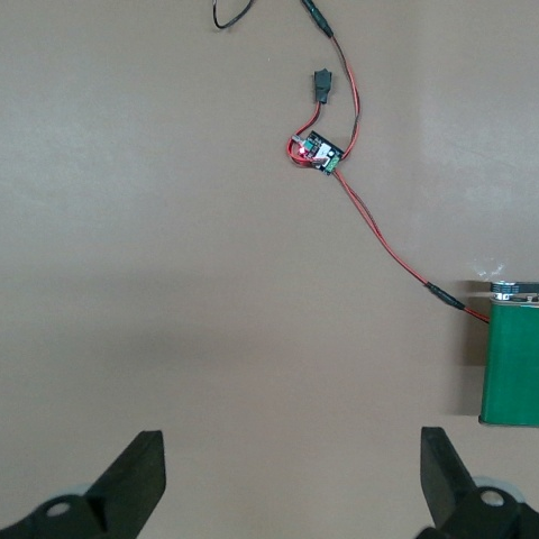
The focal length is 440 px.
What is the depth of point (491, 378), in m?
0.53
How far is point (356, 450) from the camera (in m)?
0.61
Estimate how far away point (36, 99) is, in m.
0.54
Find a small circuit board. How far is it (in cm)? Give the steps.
Pixel: (322, 152)
Endpoints: (303, 142), (336, 163)
Span in pixels = √((336 - 303)² + (163 - 142)²) = 39 px
Actual span ≈ 4.9 cm
Distance = focal length × actual span / span in pixels = 440 × 4.9 / 39 = 55.3 cm
